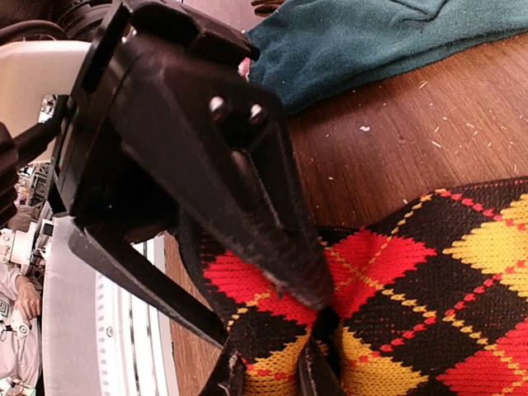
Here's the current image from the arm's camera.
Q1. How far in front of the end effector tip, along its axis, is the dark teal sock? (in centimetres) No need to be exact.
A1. 9

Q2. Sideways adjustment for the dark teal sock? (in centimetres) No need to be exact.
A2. right by 3

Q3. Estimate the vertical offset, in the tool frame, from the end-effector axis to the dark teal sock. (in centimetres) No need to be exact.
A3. up by 11

